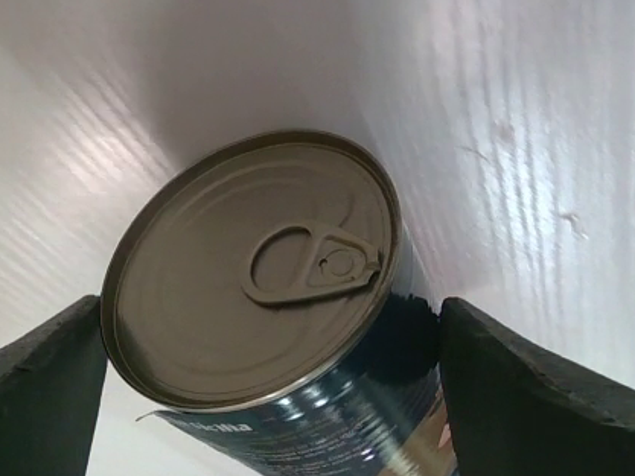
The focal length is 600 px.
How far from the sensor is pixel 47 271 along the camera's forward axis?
0.636 ft

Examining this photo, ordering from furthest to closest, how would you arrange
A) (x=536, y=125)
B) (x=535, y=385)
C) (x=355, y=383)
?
(x=536, y=125) → (x=355, y=383) → (x=535, y=385)

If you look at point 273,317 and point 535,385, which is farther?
point 273,317

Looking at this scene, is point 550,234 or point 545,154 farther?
point 550,234

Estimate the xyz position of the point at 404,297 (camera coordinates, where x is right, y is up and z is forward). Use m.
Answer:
(0.017, -0.012, 0.120)

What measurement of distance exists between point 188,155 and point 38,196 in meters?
0.05

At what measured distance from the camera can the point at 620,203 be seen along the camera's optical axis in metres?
0.18

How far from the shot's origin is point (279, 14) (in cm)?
12.9

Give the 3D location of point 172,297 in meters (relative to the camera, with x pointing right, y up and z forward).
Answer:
(-0.032, -0.013, 0.129)

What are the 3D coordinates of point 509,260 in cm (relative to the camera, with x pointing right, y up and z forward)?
(6.4, -0.8, 20.4)

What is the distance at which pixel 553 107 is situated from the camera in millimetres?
154

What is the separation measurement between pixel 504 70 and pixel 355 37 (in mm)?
38

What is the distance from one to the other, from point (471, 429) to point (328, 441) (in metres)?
0.03

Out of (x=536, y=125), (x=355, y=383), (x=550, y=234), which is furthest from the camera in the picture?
(x=550, y=234)

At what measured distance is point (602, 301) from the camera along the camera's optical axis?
22.8 centimetres

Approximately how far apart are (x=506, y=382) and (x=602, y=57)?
8.5cm

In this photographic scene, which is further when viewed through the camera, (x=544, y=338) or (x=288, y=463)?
(x=544, y=338)

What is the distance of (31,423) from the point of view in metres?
0.09

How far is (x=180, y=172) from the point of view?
16.3 centimetres

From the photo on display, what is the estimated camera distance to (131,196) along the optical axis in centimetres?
16.9

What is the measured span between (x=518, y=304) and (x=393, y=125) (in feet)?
0.34

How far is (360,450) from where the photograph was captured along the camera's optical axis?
5.19 inches

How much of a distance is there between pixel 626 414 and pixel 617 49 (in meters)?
0.10
